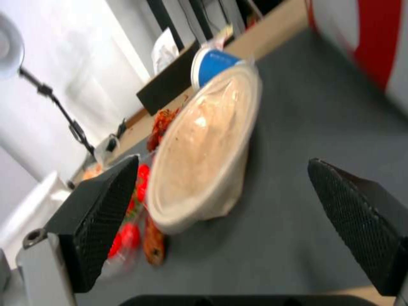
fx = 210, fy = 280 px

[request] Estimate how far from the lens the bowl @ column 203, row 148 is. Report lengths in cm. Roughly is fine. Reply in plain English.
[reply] The camera is 32 centimetres from the bowl @ column 203, row 148.
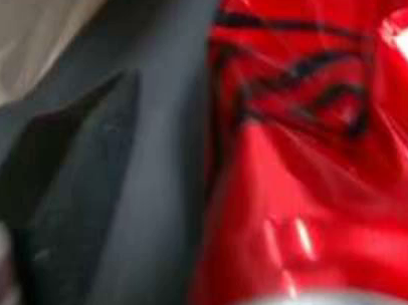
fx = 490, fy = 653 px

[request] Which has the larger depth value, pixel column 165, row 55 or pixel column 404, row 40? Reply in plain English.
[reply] Pixel column 165, row 55, it's more distant.
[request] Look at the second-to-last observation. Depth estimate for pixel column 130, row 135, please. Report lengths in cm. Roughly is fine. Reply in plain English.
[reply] Roughly 76 centimetres from the viewpoint.
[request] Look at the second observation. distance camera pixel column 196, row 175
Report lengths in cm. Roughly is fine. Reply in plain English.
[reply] 14 centimetres or so.
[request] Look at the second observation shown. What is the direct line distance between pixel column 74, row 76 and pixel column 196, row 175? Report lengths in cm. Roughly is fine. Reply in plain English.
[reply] Looks like 5 centimetres.
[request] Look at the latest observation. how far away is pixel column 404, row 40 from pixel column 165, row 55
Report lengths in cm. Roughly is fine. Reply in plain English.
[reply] It comes to 8 centimetres.
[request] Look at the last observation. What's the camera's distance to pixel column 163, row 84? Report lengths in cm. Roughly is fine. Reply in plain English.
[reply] Roughly 15 centimetres from the viewpoint.
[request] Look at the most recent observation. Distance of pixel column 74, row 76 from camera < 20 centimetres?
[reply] yes
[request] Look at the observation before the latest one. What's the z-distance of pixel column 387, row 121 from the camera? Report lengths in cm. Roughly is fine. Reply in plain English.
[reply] About 20 centimetres from the camera.
